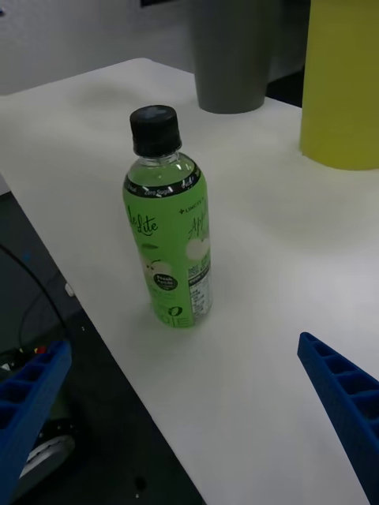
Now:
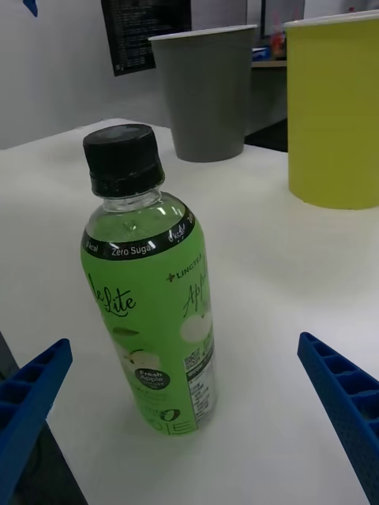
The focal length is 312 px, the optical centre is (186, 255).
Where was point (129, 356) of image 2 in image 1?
[151, 264]
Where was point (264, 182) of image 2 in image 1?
[277, 138]
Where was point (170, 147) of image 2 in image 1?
[192, 95]
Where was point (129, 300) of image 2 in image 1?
[154, 224]
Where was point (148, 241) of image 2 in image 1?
[168, 187]
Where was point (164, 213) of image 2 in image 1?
[180, 168]
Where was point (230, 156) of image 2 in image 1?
[250, 109]
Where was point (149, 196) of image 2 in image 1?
[171, 157]
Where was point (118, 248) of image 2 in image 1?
[148, 190]
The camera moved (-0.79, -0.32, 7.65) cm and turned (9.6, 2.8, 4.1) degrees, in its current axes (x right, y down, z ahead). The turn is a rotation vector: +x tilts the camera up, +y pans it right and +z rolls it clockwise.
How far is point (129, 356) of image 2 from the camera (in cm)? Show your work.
In image 1: (151, 264)
Lens distortion: small
With the camera's turn undone = (151, 264) rotated by (-9.6, -2.8, -4.1) degrees = (137, 320)
Parallax in y = 320 - 356 = -36 px
Pixels from centre = 320 - 255 = 65 px
Depth = (focal length * move down - pixels from centre * move ahead) / parallax = (312 * (-0.32) - 65 * 7.65) / (-36) = (-99.84 - 497.25) / (-36) = -597.09 / (-36) = 16.6 cm
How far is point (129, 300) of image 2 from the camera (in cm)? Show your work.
In image 1: (154, 224)
Lens distortion: small
With the camera's turn undone = (154, 224) rotated by (-9.6, -2.8, -4.1) degrees = (138, 279)
Parallax in y = 279 - 300 = -21 px
Pixels from centre = 279 - 255 = 24 px
Depth = (focal length * move down - pixels from centre * move ahead) / parallax = (312 * (-0.32) - 24 * 7.65) / (-21) = (-99.84 - 183.6) / (-21) = -283.44 / (-21) = 13.5 cm
